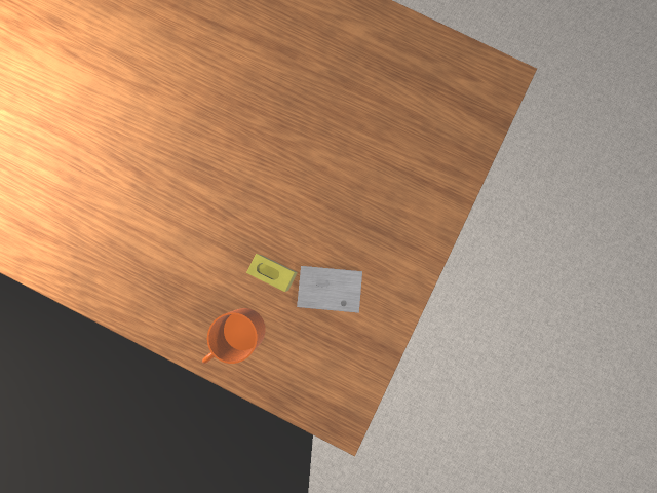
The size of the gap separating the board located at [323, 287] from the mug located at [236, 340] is 7.1 centimetres.
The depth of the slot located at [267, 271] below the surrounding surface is 2.3 centimetres.
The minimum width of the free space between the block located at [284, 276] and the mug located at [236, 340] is 6.4 centimetres.
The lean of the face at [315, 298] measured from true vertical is 90°.
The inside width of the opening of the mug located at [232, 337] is 7.9 centimetres.
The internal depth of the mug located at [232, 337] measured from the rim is 8.1 centimetres.
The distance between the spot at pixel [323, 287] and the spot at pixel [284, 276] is 8.8 centimetres.
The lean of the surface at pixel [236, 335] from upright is 90°.
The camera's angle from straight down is 5°.
